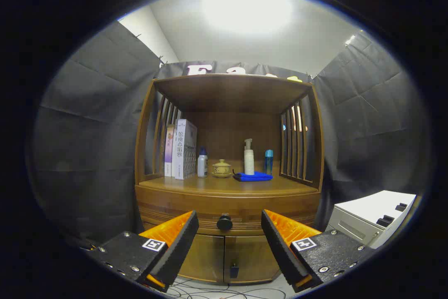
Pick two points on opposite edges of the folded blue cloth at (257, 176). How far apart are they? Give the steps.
True size ≈ 16.2 cm
Edges: (232, 176), (272, 176)
Apparent size = 272 − 232 = 40 px
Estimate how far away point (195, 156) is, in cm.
62.9
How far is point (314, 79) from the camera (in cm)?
118.2
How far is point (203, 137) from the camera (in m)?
0.69
